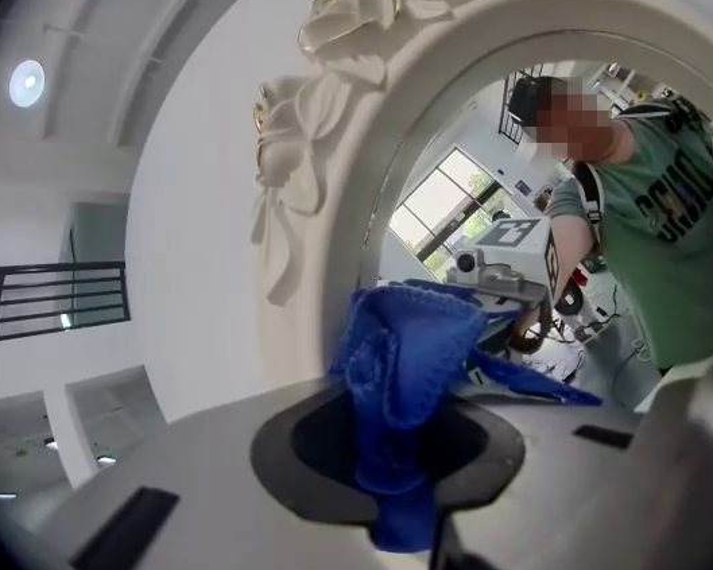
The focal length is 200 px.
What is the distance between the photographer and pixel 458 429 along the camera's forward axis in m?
0.06

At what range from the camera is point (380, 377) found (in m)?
0.08

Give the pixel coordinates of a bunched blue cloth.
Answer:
(403, 359)

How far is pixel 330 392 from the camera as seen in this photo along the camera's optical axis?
0.08 m

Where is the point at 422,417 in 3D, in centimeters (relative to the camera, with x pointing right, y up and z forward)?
(2.7, -5.7, 7.6)

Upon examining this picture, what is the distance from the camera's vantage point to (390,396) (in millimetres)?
80

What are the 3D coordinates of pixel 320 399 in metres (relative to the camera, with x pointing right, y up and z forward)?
(-0.015, -0.046, 0.077)

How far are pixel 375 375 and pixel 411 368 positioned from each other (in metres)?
0.02

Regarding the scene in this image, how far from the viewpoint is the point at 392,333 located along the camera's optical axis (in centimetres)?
9.1

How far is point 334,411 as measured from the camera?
0.08 m

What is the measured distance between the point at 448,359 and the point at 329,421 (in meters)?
0.06

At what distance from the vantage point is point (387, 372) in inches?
3.23

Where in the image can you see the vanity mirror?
(479, 175)

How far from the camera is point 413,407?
78 millimetres

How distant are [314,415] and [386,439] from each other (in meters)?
0.04
